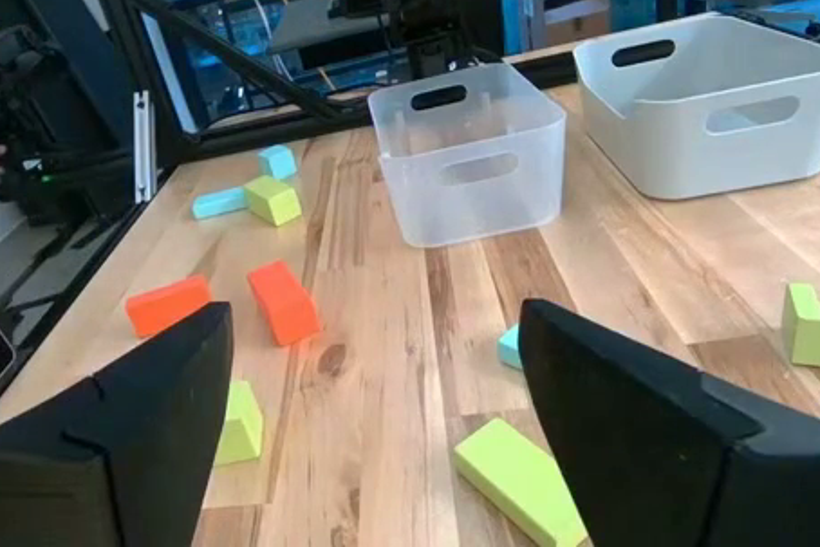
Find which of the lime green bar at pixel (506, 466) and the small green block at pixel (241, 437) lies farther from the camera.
The small green block is the more distant one.
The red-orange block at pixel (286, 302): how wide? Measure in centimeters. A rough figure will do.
About 3 centimeters across.
